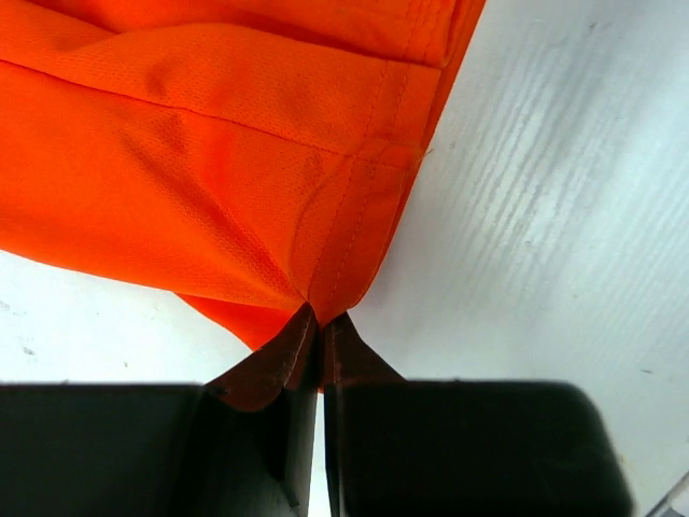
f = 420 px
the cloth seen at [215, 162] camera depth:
16.2 cm
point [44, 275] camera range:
21.2 cm
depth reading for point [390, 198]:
15.6 cm
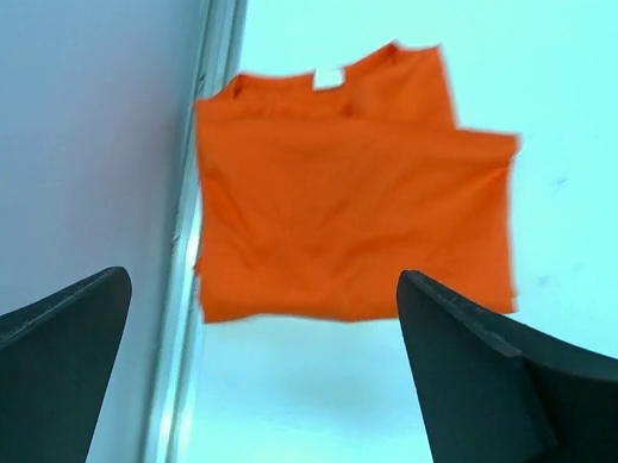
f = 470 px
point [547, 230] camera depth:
39.2 cm
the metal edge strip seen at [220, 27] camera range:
44.6 cm
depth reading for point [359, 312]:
36.5 cm
